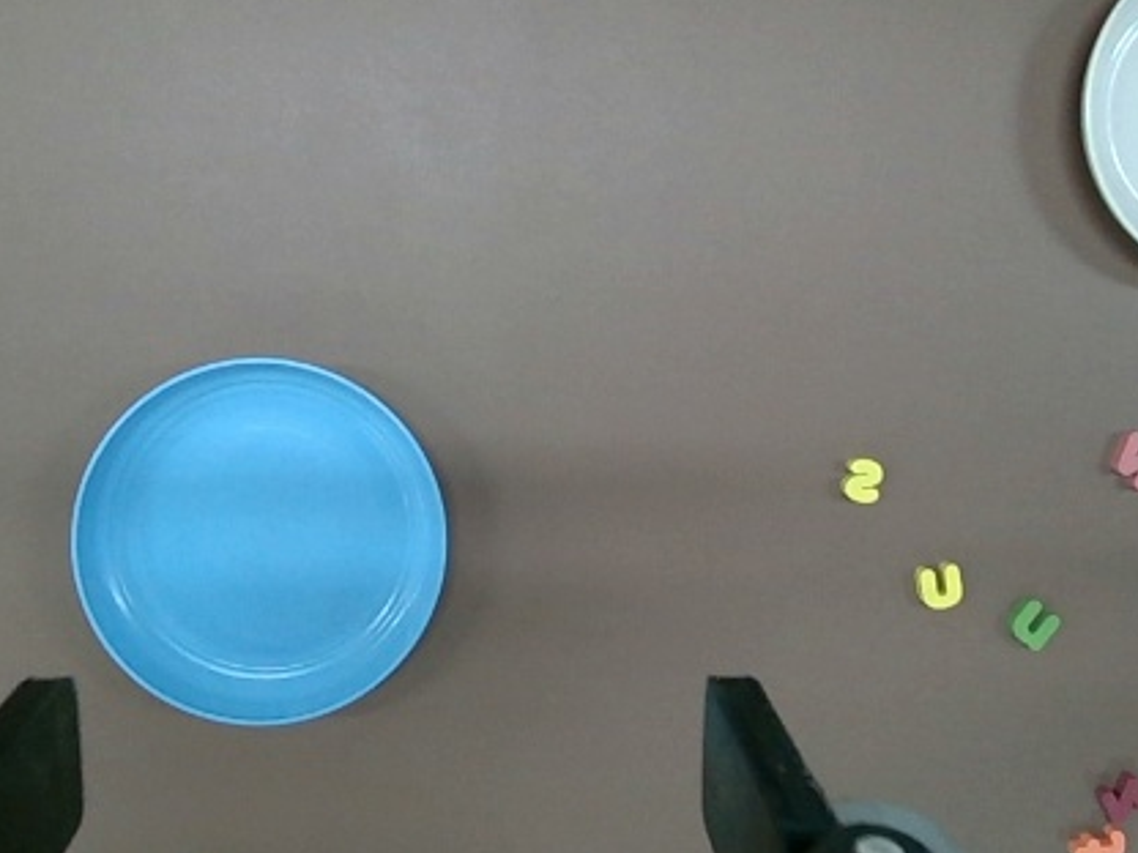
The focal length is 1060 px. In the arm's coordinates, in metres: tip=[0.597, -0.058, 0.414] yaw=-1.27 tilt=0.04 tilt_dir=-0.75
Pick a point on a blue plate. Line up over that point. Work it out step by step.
Blue plate: at (263, 526)
Going straight down, the gripper lands at: (418, 361)
Gap right in the picture ≈ -0.087 m
Gap up in the picture ≈ -0.088 m
Picture right, in the arm's axes = (cos(yaw), sin(yaw)) = (cos(-1.27), sin(-1.27)) = (0.296, -0.955)
Picture up, in the arm's axes = (-sin(yaw), cos(yaw)) = (0.955, 0.296)
Move = gap right × picture right + gap up × picture up = -0.087 × (0.296, -0.955) + (-0.088) × (0.955, 0.296) = (-0.110, 0.057) m
New position = tip + move = (0.597, -0.058) + (-0.110, 0.057) = (0.487, -0.001) m
Distance to move = √((-0.110)² + 0.057²) = 0.124 m
Lined up already (within 0.02 m)? 0.124 ≥ 0.02, so no
